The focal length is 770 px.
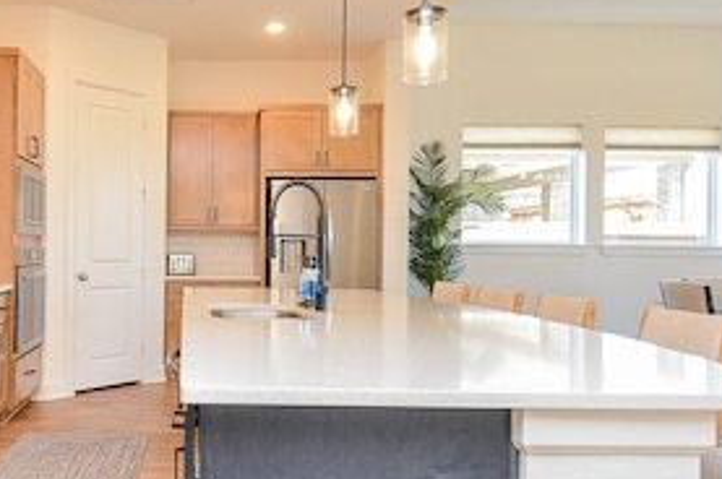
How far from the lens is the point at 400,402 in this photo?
1258mm

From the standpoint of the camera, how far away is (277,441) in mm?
1338

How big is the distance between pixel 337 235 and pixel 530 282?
2146 mm

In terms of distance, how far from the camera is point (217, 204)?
6815 millimetres

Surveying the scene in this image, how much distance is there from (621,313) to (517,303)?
476cm

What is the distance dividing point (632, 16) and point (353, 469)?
23.6 feet

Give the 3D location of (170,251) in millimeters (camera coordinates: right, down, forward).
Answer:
(-1760, 107, 6881)

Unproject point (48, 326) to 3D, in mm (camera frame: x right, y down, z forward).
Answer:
(-2257, 634, 5198)

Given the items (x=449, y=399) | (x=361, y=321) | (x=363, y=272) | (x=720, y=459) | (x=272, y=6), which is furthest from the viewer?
(x=363, y=272)

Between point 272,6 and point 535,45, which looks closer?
point 272,6

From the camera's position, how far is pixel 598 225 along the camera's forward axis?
7.93m

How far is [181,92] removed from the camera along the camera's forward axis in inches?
281

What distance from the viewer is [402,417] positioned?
1380mm

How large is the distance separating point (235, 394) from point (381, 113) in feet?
19.1

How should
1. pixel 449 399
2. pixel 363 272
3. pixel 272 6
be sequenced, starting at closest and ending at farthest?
pixel 449 399
pixel 272 6
pixel 363 272

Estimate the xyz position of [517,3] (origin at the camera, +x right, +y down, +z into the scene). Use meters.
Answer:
(1.25, -2.00, 7.12)

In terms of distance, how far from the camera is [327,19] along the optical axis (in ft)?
20.1

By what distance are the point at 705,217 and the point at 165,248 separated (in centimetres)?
516

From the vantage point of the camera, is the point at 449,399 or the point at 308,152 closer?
the point at 449,399

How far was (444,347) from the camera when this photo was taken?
6.05 feet

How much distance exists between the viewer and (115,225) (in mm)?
5811

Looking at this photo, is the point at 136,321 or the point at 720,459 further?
the point at 136,321

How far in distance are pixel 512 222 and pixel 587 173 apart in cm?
81
